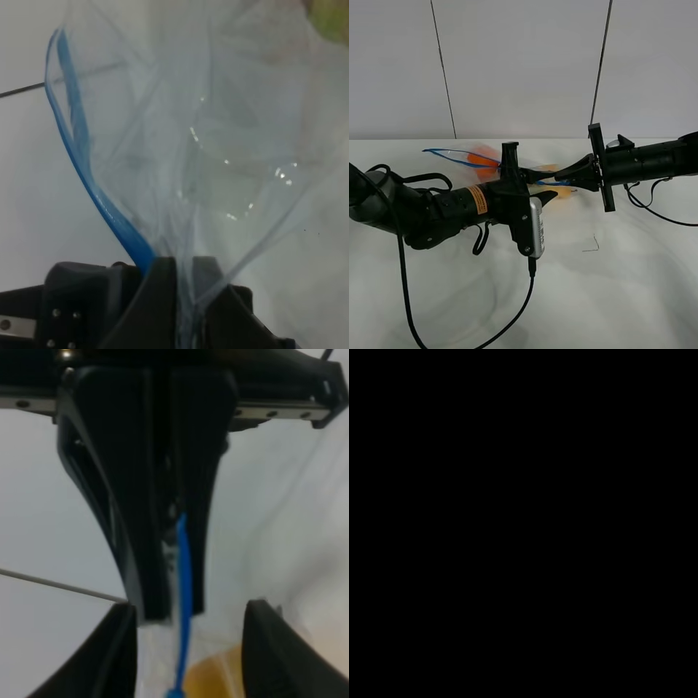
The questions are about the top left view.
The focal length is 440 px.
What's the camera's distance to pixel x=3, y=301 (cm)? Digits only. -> 10
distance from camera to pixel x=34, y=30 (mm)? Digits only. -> 585
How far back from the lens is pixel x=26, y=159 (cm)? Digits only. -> 63
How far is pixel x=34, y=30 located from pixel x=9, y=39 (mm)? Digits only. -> 35
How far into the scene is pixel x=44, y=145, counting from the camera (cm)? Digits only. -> 63
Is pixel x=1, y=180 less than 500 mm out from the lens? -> No.
